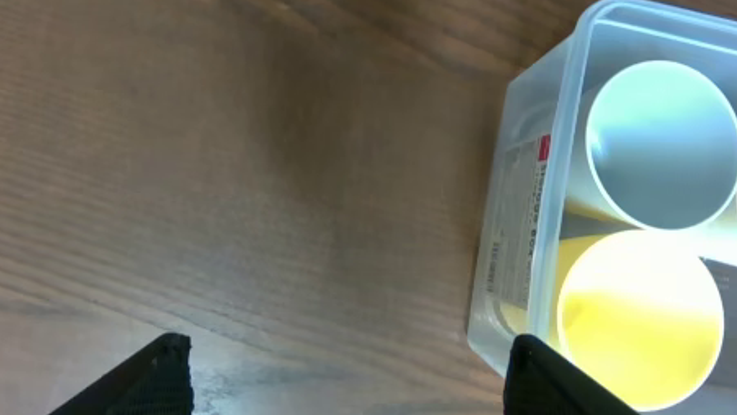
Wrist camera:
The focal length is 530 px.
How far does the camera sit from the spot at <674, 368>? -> About 231 millimeters
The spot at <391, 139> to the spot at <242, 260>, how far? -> About 108 millimeters
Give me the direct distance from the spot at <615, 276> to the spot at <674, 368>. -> About 47 millimeters
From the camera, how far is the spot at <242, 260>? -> About 289 millimeters
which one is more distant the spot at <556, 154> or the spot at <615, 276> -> The spot at <615, 276>
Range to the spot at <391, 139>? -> About 306 millimeters
